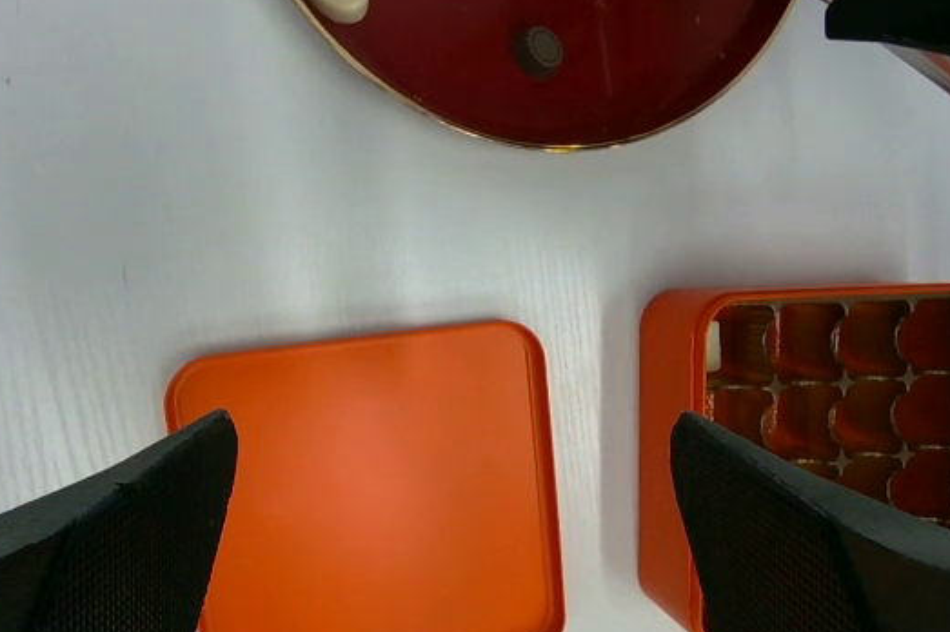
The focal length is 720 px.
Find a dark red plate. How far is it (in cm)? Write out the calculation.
Location: (658, 11)
Endpoints: (318, 25), (776, 25)
Apparent span = 776 − 318 = 458 px
Actual span ≈ 23.5 cm
Distance = focal length × actual span / apparent span = 720 × 23.5 / 458 = 36.9 cm
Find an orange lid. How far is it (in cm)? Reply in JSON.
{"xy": [387, 560], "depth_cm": 36.6}
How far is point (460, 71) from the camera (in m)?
0.347
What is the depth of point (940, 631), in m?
0.067
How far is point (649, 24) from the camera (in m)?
0.370
